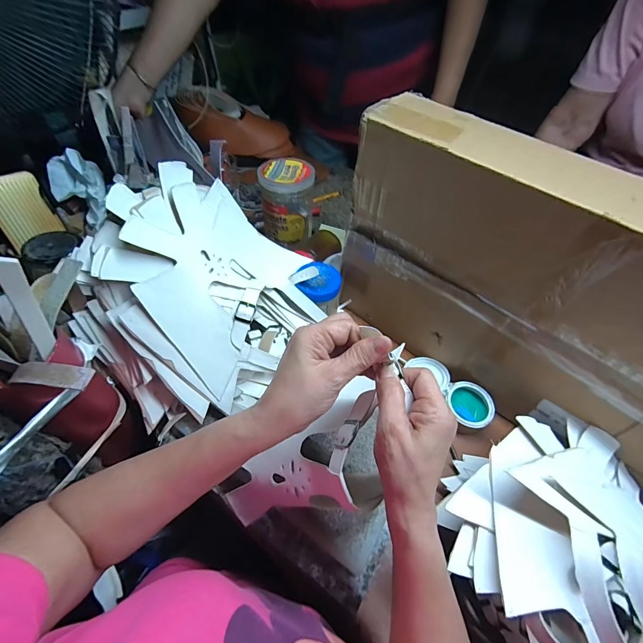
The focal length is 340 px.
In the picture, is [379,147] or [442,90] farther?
[442,90]

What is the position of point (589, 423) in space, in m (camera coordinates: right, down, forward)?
(0.345, 0.132, 0.432)

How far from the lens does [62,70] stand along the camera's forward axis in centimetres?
62.7

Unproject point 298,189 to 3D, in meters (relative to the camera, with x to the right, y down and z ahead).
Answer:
(-0.039, -0.227, 0.575)

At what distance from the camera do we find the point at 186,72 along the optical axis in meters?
0.864

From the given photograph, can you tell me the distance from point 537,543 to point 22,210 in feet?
2.602

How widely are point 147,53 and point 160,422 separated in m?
0.676

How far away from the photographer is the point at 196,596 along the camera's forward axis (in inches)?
9.21

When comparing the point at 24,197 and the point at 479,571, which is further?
the point at 24,197

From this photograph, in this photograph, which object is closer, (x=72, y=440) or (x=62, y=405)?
(x=62, y=405)

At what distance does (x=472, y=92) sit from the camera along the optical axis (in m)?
0.723

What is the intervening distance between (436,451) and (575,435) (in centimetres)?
30.4

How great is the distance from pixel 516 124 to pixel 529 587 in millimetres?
766

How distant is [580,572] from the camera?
27.1cm

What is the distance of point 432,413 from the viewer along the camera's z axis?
0.251 m

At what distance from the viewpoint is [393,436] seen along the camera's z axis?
248mm

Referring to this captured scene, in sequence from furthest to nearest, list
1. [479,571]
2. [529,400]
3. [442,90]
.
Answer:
[442,90] → [529,400] → [479,571]

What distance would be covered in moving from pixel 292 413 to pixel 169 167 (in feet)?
1.192

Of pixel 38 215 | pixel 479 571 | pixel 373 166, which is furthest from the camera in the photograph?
pixel 38 215

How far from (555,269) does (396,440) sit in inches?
10.11

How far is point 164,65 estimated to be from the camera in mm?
661

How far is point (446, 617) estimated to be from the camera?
9.64 inches

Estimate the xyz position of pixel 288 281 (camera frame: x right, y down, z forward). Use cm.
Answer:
(-5.4, -6.4, 54.1)
